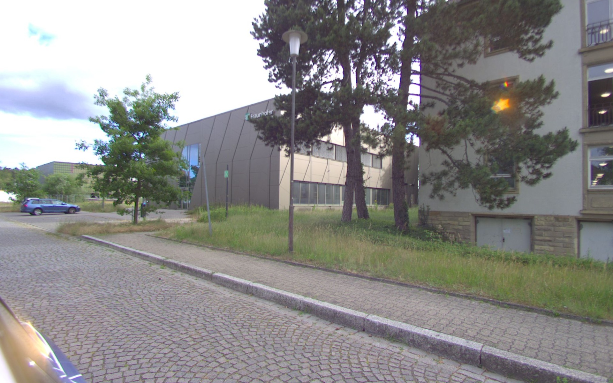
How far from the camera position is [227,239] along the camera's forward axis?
9.99 metres

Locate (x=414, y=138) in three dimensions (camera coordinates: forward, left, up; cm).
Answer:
(1035, -368, 163)

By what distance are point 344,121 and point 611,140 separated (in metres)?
11.9

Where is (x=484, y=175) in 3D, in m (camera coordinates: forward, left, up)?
(9.64, -5.53, 0.45)

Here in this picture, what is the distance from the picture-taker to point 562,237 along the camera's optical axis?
1433 cm

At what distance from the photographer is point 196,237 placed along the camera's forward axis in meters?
10.8

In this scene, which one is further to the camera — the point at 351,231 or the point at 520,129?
the point at 520,129

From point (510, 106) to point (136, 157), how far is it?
51.8 feet

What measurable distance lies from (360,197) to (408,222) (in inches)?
127

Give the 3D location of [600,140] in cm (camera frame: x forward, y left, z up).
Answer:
(1359, -1273, 207)

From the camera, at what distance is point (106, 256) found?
29.0 ft

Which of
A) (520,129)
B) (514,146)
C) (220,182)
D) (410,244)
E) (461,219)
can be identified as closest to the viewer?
(410,244)

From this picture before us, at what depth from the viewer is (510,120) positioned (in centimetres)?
1104

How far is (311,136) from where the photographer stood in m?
11.7

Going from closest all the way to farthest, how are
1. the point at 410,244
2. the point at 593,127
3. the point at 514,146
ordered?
the point at 410,244 < the point at 514,146 < the point at 593,127

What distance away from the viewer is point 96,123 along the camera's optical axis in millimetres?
15843

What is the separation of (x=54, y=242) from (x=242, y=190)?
18826mm

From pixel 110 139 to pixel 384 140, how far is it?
12.0 m

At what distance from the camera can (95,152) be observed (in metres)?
14.7

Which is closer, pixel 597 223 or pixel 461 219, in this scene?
pixel 597 223

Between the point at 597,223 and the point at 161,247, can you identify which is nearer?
the point at 161,247

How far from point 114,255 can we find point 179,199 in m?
7.93

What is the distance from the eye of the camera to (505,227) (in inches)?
634
